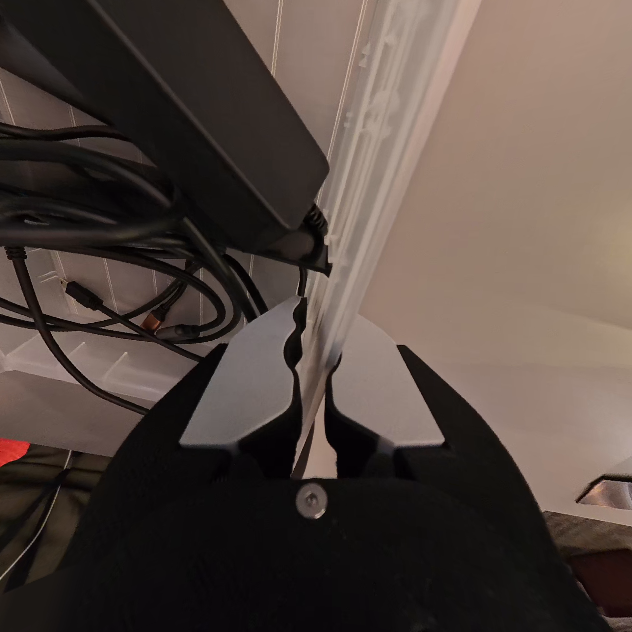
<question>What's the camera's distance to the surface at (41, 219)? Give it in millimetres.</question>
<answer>100 millimetres</answer>
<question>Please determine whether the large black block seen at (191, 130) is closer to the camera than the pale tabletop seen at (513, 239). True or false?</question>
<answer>true</answer>
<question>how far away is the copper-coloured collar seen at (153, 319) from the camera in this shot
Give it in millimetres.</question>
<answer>200 millimetres</answer>
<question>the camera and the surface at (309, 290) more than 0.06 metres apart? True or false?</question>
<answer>true</answer>
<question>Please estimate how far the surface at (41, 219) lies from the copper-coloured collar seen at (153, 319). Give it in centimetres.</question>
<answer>10.9 centimetres</answer>
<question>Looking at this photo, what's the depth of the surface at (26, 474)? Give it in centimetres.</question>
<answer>38.9 centimetres</answer>
